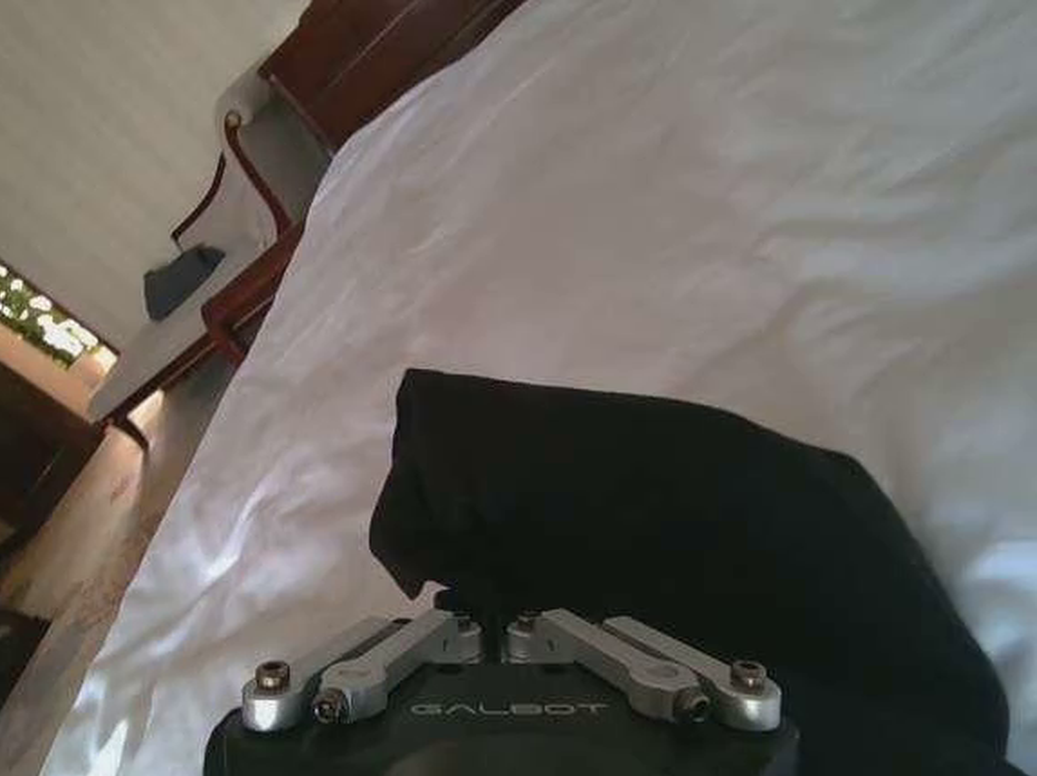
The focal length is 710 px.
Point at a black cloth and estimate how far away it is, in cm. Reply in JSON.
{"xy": [677, 516], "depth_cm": 22.8}
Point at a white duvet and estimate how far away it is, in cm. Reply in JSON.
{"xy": [757, 208], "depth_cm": 41.7}
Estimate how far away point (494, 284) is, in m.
0.575
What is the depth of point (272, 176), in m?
2.818
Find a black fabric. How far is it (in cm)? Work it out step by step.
Pixel: (174, 281)
Endpoints: (146, 305), (205, 246)
Span in pixels = √((205 − 146)² + (305 − 246)²) = 83 px
Actual span ≈ 43.9 cm
Distance from the camera = focal length × actual span / span in pixels = 710 × 43.9 / 83 = 375.5 cm
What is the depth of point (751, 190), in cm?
43.1
